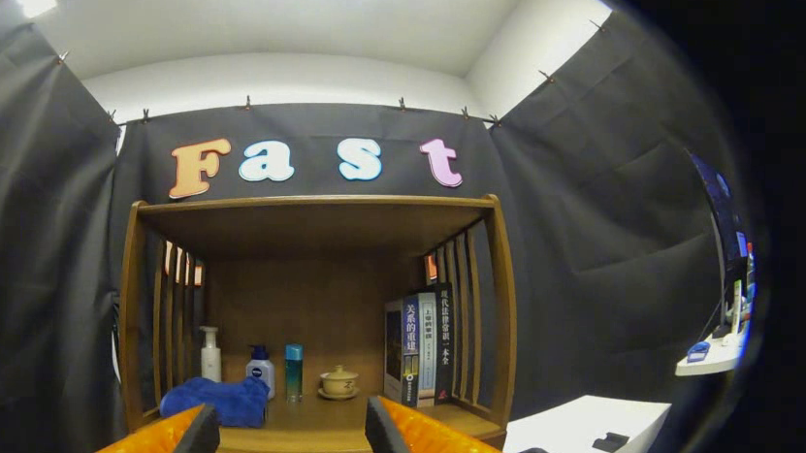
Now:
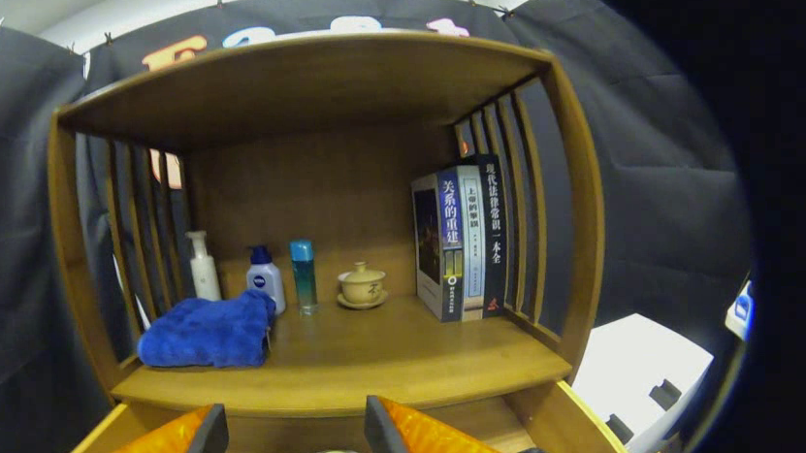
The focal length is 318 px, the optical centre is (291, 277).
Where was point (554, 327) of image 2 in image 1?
[486, 403]
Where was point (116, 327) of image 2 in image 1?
[102, 395]
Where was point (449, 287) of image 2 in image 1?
[407, 382]
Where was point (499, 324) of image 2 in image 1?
[447, 408]
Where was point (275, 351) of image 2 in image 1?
[269, 422]
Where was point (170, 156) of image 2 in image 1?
[198, 261]
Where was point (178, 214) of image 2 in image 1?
[196, 310]
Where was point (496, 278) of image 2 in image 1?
[444, 375]
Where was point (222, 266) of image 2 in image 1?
[225, 358]
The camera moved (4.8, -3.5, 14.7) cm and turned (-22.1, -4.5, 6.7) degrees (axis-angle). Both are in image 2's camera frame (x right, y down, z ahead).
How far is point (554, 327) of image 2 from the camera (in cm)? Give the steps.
Match in image 1: (486, 403)
Lens distortion: too large to triangulate
Depth ≈ 31.7 cm
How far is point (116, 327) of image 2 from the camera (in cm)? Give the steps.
Match in image 1: (102, 395)
Lens distortion: too large to triangulate
Depth ≈ 107.9 cm
